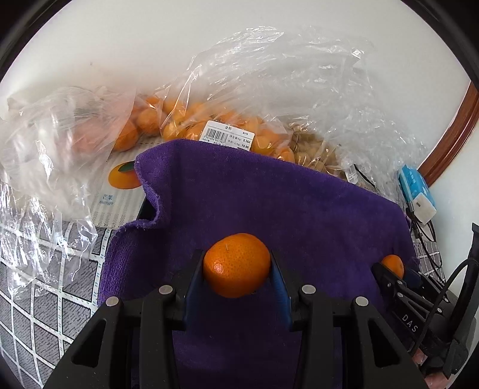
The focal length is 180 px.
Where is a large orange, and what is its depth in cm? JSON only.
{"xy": [236, 264], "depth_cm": 9.6}
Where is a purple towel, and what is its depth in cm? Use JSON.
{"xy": [330, 229], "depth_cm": 18.3}
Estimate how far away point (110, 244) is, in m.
0.091
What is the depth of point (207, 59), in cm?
16.2
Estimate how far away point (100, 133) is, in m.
0.126
